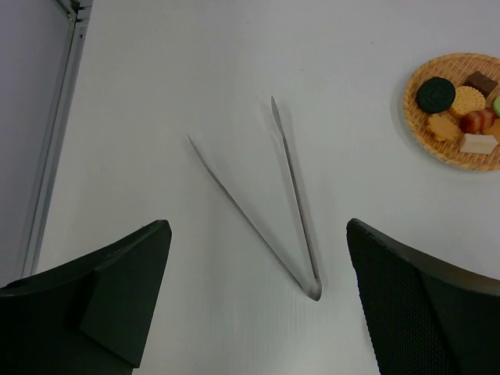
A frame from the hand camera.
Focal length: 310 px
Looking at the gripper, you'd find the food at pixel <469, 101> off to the right in this shot.
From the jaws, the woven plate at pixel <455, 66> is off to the right as seen in the photo.
